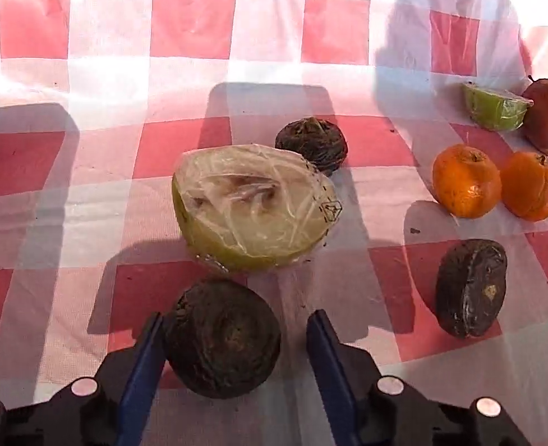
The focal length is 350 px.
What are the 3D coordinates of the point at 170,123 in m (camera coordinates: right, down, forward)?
(-0.067, -0.066, 0.214)

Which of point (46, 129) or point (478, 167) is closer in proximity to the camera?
point (478, 167)

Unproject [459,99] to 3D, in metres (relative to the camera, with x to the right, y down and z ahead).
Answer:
(0.167, -0.110, 0.262)

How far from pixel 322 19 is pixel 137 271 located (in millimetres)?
215

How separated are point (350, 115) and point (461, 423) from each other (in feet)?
0.685

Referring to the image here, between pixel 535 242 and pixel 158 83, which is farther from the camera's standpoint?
pixel 158 83

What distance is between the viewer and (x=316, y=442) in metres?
0.101

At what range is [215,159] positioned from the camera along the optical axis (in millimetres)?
139

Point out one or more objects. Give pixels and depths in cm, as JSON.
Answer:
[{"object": "dark wrinkled fruit", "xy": [222, 337], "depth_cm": 9.7}, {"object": "wrapped green wedge", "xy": [496, 107], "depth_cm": 22.2}]

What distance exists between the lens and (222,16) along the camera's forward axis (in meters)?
0.204

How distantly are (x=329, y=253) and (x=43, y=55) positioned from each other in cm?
22.0

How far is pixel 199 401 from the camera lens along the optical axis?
0.108 meters

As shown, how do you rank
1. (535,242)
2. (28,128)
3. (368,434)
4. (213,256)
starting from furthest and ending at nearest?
(28,128) → (535,242) → (213,256) → (368,434)

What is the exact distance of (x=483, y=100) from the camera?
0.746ft

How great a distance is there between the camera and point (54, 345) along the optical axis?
0.374 ft

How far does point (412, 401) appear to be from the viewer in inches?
2.73

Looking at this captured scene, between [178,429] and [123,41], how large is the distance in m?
0.225

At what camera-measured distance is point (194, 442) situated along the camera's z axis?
0.098 metres
